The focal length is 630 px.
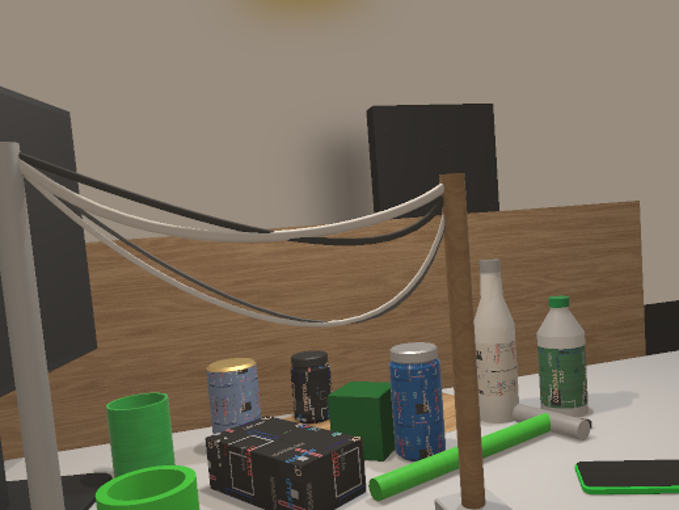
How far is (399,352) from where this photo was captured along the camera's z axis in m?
0.77

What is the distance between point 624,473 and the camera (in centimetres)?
65.6

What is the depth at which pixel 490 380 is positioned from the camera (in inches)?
34.59

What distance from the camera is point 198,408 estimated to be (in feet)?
4.22

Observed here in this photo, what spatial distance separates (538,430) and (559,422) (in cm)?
3.1

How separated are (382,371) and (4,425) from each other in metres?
0.72

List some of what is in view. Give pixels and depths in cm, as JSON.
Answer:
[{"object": "jar", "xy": [417, 400], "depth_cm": 76.3}, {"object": "bottle", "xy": [494, 349], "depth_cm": 87.3}]

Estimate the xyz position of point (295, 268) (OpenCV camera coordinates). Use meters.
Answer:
(-0.088, 0.028, 1.318)

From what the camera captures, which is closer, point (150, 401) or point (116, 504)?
point (116, 504)

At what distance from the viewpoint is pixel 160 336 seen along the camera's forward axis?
49.89 inches

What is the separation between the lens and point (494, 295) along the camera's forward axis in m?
0.88

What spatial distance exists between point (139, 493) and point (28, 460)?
22.3cm

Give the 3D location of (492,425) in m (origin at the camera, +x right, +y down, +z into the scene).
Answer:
(0.216, 0.242, 0.875)

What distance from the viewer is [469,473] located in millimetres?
602

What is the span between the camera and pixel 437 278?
4.541 feet

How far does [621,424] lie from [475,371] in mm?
361
